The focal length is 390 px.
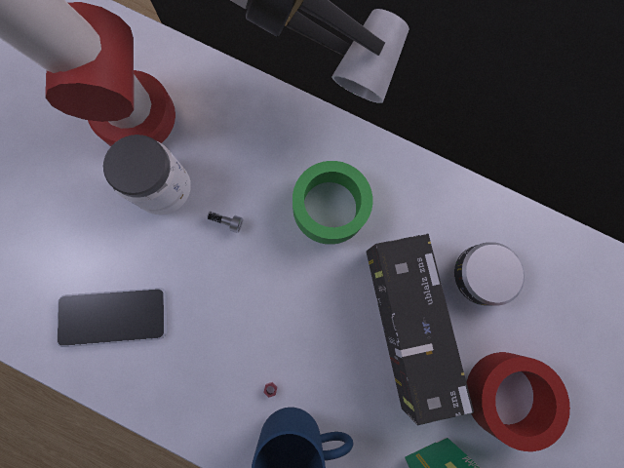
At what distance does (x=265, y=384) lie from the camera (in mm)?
514

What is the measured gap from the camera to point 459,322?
54.1cm

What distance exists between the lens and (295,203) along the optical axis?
0.513 metres

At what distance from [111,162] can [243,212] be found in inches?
6.95

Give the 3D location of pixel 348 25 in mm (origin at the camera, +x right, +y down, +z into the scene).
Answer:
(38, -219, 412)

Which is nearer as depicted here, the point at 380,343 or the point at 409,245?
the point at 409,245

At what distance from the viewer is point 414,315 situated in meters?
0.469

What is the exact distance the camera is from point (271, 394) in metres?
0.509

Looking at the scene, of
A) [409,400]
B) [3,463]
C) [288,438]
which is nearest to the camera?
[409,400]

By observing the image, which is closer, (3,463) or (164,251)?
(164,251)

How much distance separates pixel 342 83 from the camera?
50.0 cm

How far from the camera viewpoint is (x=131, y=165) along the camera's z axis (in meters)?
0.461

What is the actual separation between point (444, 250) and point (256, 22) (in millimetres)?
378

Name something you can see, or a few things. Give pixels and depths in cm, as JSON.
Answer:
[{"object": "bolt", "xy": [227, 221], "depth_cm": 53.7}, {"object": "can", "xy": [489, 274], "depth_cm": 51.9}]

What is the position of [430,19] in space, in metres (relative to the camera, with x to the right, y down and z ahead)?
(0.217, -0.394, 0.717)

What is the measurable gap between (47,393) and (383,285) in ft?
4.190

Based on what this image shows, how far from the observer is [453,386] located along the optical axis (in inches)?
17.98

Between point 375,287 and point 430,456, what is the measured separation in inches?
8.53
